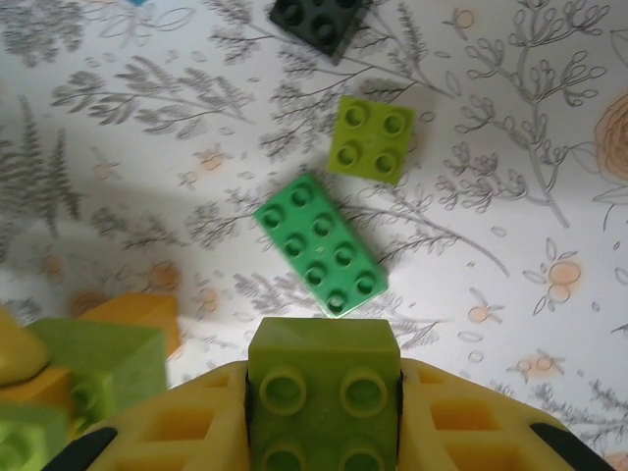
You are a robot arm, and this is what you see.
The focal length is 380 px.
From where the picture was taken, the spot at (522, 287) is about 17.9cm away.
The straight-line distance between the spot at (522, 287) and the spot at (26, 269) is 27.5cm.
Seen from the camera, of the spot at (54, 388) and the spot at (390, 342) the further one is the spot at (54, 388).
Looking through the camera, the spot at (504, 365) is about 18.9cm away.
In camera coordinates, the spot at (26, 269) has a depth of 22.7cm.
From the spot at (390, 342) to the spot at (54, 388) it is 11.8cm.
